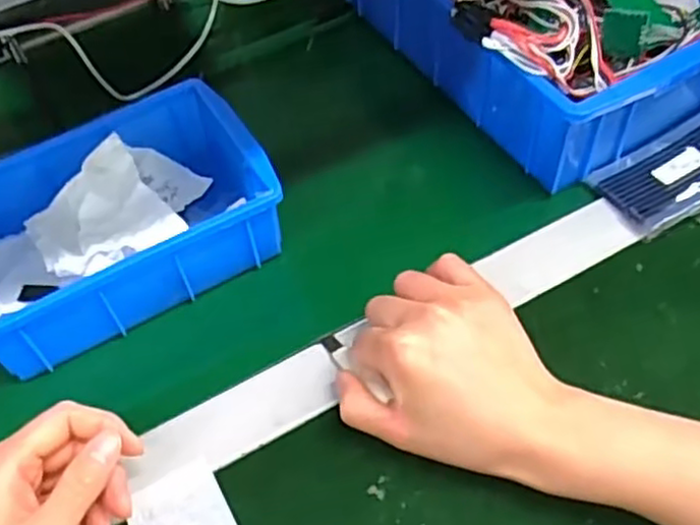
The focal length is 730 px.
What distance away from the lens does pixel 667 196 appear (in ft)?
1.552

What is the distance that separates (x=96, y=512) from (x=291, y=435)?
0.356 feet

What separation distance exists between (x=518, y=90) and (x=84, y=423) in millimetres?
328

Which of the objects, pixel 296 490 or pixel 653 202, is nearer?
pixel 296 490

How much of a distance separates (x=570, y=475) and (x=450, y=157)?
30.3cm

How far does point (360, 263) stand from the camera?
24.77 inches

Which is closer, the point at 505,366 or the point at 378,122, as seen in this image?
the point at 505,366

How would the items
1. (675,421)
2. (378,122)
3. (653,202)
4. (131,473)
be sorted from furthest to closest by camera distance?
(378,122) → (653,202) → (131,473) → (675,421)

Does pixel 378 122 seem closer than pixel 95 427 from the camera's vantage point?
No

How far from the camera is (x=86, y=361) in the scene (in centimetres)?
56.1

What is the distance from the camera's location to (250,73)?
26.37 inches

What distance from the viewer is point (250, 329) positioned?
24.69 inches

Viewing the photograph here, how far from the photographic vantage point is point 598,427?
1.178 feet

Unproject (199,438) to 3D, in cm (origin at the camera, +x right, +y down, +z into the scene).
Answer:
(-8.5, 10.0, 41.1)

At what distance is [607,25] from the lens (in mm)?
464

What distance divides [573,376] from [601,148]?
0.525 ft

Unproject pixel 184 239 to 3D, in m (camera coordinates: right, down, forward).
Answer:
(-0.098, -0.014, 0.429)

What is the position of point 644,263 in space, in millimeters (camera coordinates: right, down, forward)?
(183, 0, 457)

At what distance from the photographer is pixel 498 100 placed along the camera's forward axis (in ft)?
1.640

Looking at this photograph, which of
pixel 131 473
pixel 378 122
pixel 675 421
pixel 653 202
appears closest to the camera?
pixel 675 421

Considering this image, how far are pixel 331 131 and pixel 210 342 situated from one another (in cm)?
22.3

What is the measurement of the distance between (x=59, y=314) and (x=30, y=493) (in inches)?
4.31

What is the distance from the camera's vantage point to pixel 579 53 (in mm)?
474
